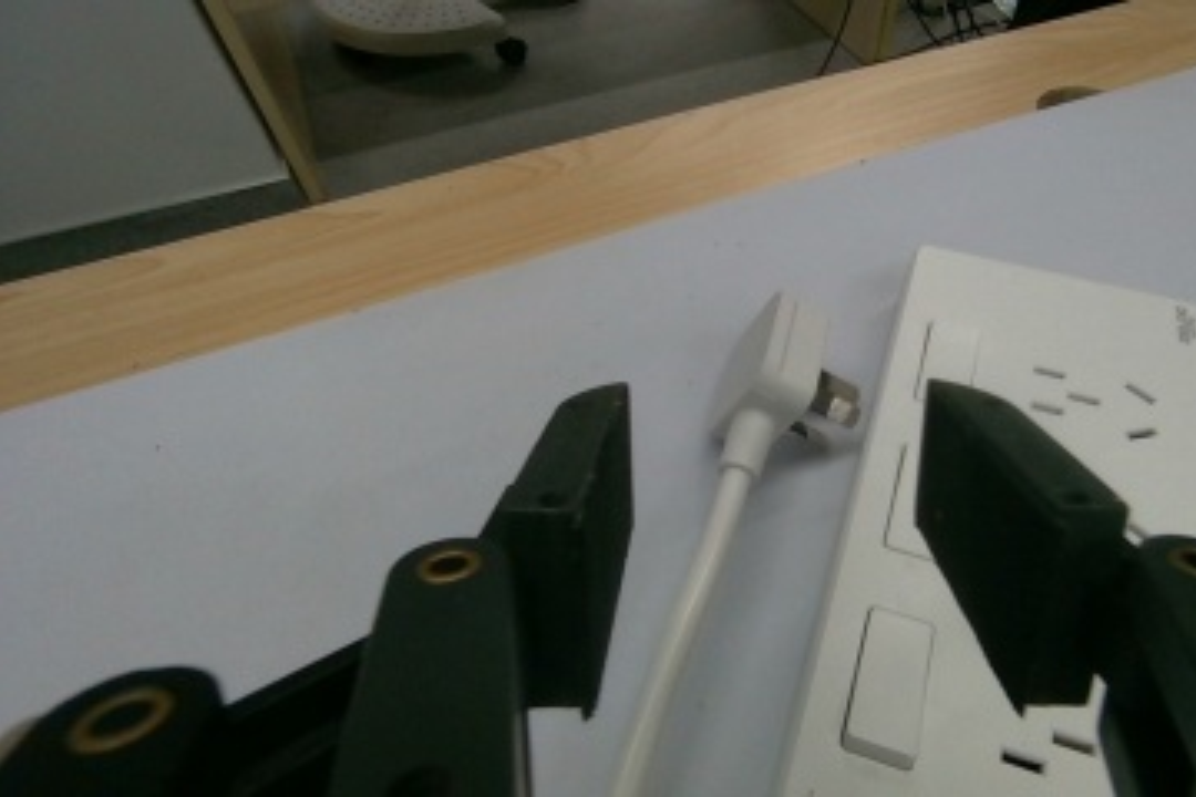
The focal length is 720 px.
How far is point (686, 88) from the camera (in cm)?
146.6
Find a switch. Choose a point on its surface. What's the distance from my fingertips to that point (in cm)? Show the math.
Where the fingertips would meet: pixel (763, 446), depth ~ 11.4 cm
Switch: pixel (885, 705), depth ~ 14.0 cm
Ahead = object depth - fingertip depth = 14.0 - 11.4 = 2.6 cm
Right of the fingertips ~ 2.6 cm
Down from the fingertips ~ 5.2 cm
Distance = sqrt(ahead**2 + right**2 + down**2) = sqrt(2.6**2 + 2.6**2 + 5.2**2) = 6.4 cm
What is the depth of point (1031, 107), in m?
0.353
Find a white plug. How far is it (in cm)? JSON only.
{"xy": [775, 386], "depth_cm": 18.0}
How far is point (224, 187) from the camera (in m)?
1.160
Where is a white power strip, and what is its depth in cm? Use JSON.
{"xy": [1091, 353], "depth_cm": 19.7}
